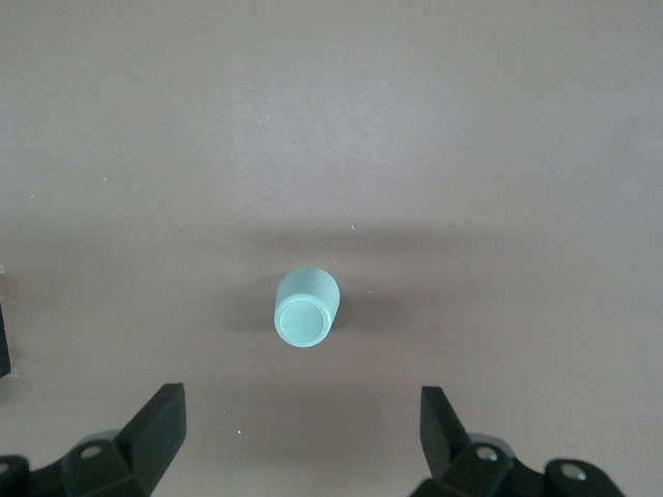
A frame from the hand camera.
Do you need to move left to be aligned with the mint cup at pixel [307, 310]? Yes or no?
yes
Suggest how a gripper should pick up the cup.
Close the jaws gently around opposite sides of the cup so it isn't squashed or knocked over.
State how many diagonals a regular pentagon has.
A regular pentagon has five diagonals.
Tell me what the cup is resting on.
The cup is resting on a plain greyish surface.
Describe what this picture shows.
A small mint-coloured cup sits on a plain greyish surface, with the black fingers of a gripper visible at the bottom edge.
